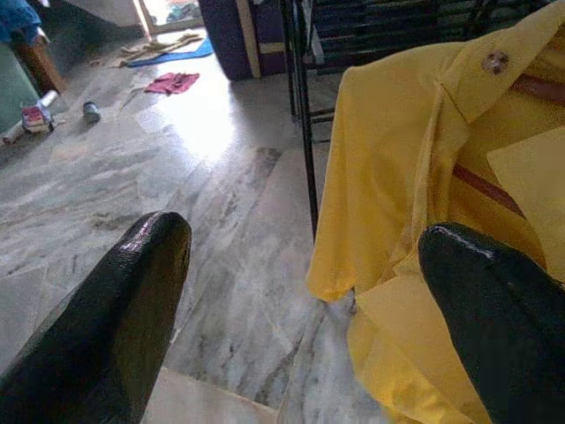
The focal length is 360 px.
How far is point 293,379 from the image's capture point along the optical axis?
2.476 ft

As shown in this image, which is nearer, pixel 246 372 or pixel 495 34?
pixel 495 34

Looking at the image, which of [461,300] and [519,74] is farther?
[519,74]

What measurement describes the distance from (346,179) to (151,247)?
0.279m

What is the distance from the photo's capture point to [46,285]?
1001mm

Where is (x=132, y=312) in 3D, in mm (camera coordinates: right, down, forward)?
(-27, 18, 64)

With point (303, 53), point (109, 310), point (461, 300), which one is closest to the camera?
point (109, 310)

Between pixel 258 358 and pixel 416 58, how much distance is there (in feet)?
2.378

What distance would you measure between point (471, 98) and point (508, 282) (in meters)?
0.145

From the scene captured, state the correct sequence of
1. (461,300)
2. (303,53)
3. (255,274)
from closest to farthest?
(461,300), (303,53), (255,274)

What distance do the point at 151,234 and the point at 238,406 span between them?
764 millimetres

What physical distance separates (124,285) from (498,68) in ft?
0.601

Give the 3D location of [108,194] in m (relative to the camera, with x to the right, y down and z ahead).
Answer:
(-0.620, -0.059, 1.249)

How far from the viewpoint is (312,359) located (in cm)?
77.9

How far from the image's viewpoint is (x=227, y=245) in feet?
3.375

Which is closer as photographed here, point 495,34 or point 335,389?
point 495,34

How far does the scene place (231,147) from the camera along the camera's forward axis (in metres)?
1.361

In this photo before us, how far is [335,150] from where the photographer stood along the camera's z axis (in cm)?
33.6

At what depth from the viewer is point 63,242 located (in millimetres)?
1113

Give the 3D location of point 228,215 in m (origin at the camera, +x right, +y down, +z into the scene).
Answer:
(-0.175, 0.014, 1.108)

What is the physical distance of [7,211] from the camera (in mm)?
1258

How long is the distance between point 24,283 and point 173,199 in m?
0.482

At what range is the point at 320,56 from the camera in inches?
26.59
